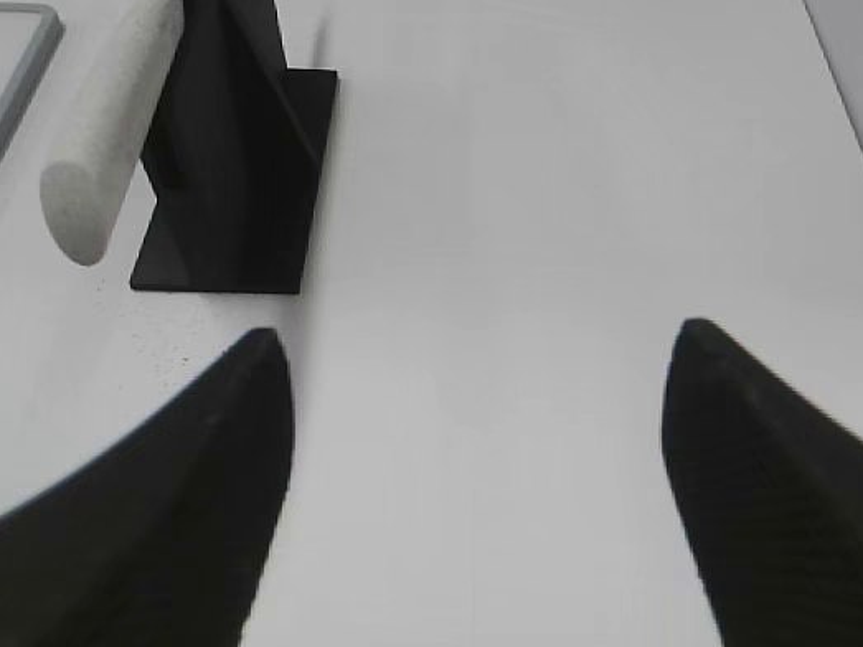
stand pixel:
(231, 151)
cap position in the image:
cap not found
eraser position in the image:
can't see any eraser
